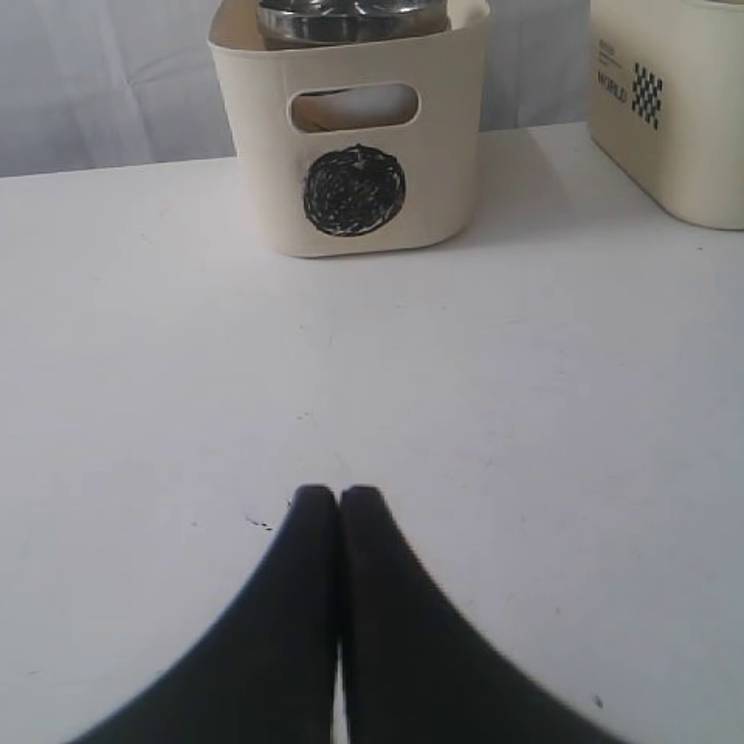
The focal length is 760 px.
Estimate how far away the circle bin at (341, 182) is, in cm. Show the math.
Physical size ≈ 15.5 cm
Edges: (231, 128), (478, 128)
Size in the image = 478 − 231 = 247 px
Distance from the camera = focal length × physical size / size in the image = 760 × 15.5 / 247 = 47.7 cm
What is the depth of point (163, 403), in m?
0.412
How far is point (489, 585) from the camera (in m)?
0.297
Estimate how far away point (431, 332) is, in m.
0.444
